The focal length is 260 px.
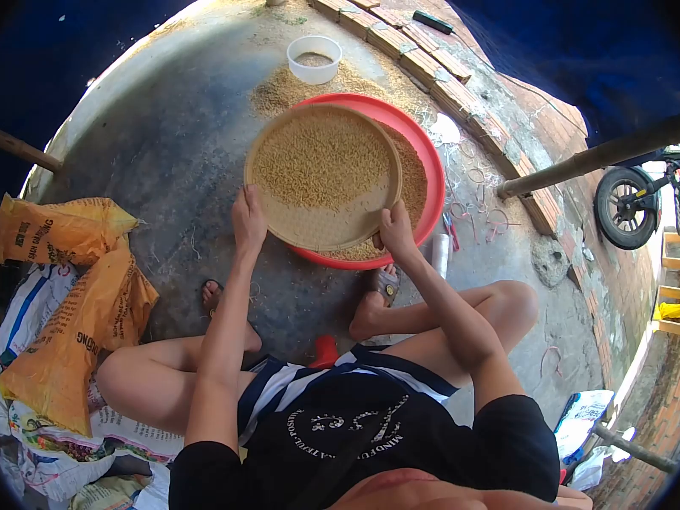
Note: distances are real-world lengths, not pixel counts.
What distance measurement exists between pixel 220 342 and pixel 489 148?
955mm

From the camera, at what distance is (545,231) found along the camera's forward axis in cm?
75.1

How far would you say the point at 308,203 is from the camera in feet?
1.413

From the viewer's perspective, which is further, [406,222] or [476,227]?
[476,227]

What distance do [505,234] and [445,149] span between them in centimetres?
35.2

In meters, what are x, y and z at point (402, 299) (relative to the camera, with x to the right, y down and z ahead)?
(0.178, 0.128, 0.728)

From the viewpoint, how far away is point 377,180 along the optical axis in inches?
17.65

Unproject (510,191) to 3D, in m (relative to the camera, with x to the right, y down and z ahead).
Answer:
(0.565, -0.210, 0.712)

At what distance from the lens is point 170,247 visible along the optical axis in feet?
2.105

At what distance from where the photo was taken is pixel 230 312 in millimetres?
367

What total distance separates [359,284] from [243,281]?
376 mm

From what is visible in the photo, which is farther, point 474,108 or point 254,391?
point 474,108

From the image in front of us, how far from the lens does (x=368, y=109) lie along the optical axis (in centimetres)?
64.8

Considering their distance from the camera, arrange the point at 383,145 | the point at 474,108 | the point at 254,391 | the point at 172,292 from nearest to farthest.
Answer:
the point at 254,391 → the point at 383,145 → the point at 172,292 → the point at 474,108

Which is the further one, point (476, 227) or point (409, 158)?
point (476, 227)

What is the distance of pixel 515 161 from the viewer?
27.88 inches

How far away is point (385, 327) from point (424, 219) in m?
0.277

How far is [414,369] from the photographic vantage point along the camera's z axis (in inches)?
16.56

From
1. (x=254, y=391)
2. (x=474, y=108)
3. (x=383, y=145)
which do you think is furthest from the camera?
(x=474, y=108)

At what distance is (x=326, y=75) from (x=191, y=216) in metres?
0.623

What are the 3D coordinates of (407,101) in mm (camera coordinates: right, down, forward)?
(239, -537, 782)

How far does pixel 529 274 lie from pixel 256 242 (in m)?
0.896

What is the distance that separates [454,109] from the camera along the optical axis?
74.3cm
